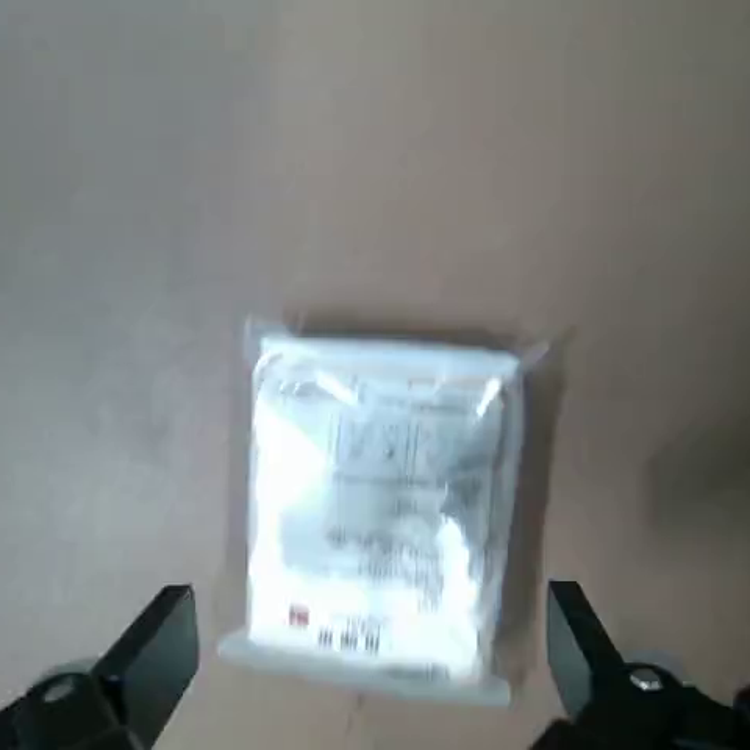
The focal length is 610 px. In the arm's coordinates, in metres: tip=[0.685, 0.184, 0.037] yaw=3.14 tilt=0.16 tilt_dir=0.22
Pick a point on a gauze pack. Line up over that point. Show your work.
Gauze pack: pixel (377, 500)
Going straight down, the gripper lands at: (389, 560)
Gap right in the picture ≈ -0.004 m
Gap up in the picture ≈ 0.017 m
Picture right, in the arm's axes = (cos(yaw), sin(yaw)) = (cos(3.14), sin(3.14)) = (-1.000, 0.002)
Picture up, in the arm's axes = (-sin(yaw), cos(yaw)) = (-0.002, -1.000)
Move = gap right × picture right + gap up × picture up = -0.004 × (-1.000, 0.002) + 0.017 × (-0.002, -1.000) = (0.004, -0.017) m
New position = tip + move = (0.685, 0.184) + (0.004, -0.017) = (0.689, 0.167) m
Length of the move = √(0.004² + (-0.017)²) = 0.017 m
Lined up to begin with (within 0.02 m)? 0.017 < 0.02, so yes
